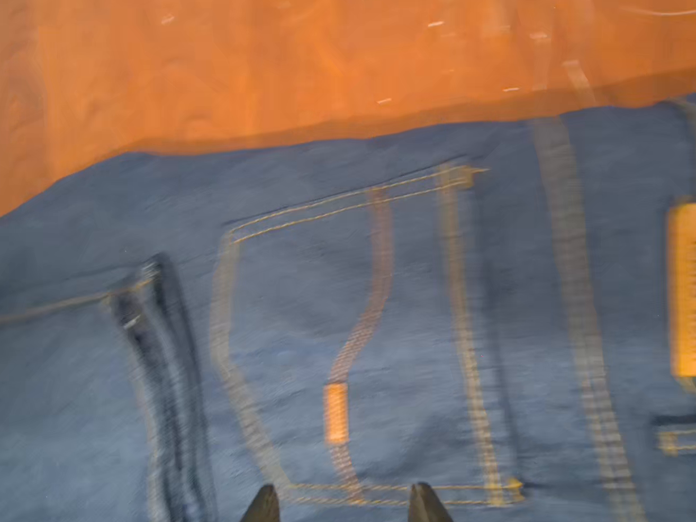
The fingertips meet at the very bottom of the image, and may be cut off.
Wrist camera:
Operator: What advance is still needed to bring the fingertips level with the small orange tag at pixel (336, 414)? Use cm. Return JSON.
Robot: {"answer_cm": 9.0}
